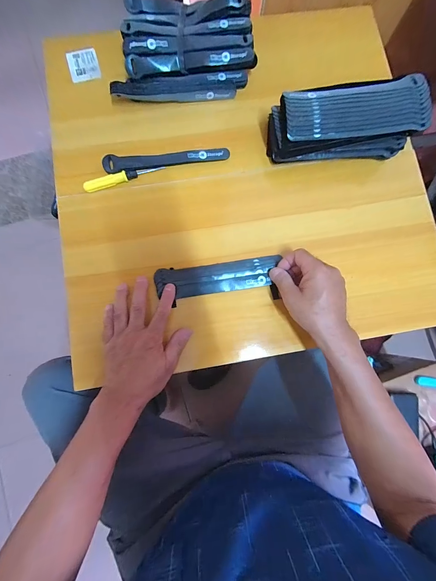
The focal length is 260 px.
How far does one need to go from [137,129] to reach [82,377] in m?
0.400

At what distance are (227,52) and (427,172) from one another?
0.679 meters

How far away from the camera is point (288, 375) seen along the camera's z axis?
0.533m

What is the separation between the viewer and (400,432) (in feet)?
1.004

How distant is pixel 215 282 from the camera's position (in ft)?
1.324

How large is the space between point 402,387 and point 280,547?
23.07 inches

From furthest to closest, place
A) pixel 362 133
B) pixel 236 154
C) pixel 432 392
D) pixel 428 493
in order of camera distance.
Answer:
pixel 432 392 > pixel 236 154 > pixel 362 133 > pixel 428 493

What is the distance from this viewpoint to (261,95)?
17.42 inches

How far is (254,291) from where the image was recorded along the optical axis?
40.3 centimetres

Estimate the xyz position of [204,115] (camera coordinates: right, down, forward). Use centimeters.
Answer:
(-2.3, -29.5, 43.7)

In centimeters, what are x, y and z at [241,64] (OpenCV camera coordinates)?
(3.7, -36.2, 41.5)

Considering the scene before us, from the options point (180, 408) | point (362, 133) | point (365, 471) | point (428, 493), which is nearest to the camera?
point (428, 493)

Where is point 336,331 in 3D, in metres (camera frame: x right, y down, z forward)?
(0.149, 0.051, 0.326)

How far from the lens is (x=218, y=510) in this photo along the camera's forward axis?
320 mm

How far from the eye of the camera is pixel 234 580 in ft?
0.755

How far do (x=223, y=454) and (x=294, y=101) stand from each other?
579 millimetres

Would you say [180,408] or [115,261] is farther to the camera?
[180,408]

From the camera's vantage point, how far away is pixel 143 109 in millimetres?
429

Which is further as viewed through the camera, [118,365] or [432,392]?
[432,392]

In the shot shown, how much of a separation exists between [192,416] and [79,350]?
56.8 cm

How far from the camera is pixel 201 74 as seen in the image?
1.375ft

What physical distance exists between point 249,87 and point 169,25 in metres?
0.150
